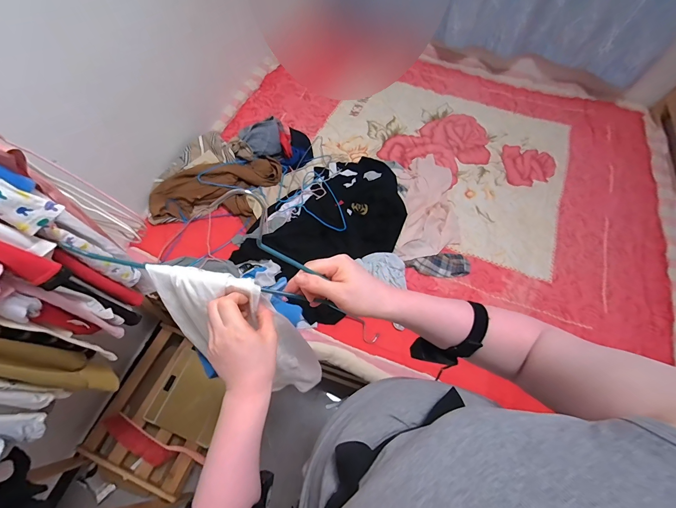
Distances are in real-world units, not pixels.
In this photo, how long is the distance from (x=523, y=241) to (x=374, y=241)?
1.916 ft

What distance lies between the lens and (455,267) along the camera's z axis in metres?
1.167

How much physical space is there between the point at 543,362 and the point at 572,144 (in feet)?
5.094

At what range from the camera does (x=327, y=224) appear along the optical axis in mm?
1071

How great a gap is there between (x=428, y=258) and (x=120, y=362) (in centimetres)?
142.0

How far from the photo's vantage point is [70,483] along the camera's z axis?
1.236m

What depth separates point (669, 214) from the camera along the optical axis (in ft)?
4.073

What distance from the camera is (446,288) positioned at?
1.137 meters

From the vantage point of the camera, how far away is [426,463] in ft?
0.848

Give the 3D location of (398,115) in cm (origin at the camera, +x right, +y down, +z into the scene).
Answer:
(31.3, -71.3, 158.9)

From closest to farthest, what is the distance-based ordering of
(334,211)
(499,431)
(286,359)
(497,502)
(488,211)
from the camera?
(497,502)
(499,431)
(286,359)
(334,211)
(488,211)

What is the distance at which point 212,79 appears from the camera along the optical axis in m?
1.370

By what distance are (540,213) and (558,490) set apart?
1318mm

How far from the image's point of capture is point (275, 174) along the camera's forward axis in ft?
4.126

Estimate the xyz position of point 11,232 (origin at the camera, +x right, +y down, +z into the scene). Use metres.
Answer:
(-0.398, -0.026, 0.377)

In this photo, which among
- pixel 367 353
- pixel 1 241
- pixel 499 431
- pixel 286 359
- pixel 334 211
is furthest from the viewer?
pixel 334 211

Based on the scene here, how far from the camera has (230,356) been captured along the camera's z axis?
1.193ft

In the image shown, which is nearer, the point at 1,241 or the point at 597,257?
the point at 1,241

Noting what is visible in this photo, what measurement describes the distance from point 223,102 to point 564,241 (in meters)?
1.593

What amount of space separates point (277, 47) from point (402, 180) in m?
1.112

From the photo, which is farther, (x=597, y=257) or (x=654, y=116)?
(x=654, y=116)

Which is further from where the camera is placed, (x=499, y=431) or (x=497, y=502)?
(x=499, y=431)

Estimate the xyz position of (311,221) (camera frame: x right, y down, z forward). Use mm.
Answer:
(-94, -117, 1112)
